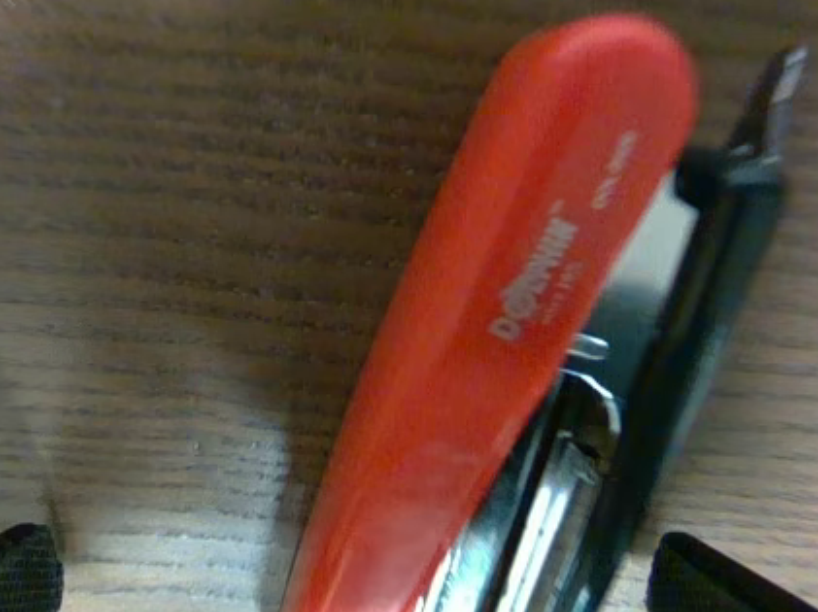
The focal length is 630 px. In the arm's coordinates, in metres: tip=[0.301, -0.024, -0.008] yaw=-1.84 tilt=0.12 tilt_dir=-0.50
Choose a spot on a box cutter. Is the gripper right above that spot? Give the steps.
Box cutter: at (494, 469)
Spot straight below the gripper: (340, 563)
Error right in the picture ≈ 0.018 m
Error up in the picture ≈ 0.026 m
Picture right, in the arm's axes = (cos(yaw), sin(yaw)) = (cos(-1.84), sin(-1.84)) = (-0.266, -0.964)
Picture up, in the arm's axes = (-sin(yaw), cos(yaw)) = (0.964, -0.266)
Move = error right × picture right + error up × picture up = 0.018 × (-0.266, -0.964) + 0.026 × (0.964, -0.266) = (0.020, -0.024) m
New position = tip + move = (0.301, -0.024) + (0.020, -0.024) = (0.321, -0.048) m
Length of the move = √(0.020² + (-0.024)²) = 0.031 m
Lined up (within 0.02 m)? 0.031 ≥ 0.02, so no
